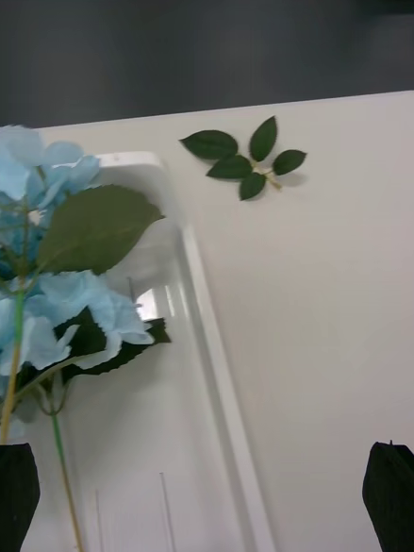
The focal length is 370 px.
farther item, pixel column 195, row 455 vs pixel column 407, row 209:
pixel column 407, row 209
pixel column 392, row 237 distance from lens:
44.9 centimeters
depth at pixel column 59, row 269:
27.6 centimeters
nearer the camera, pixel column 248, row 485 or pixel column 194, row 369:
pixel column 248, row 485
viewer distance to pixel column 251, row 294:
39.2 centimeters
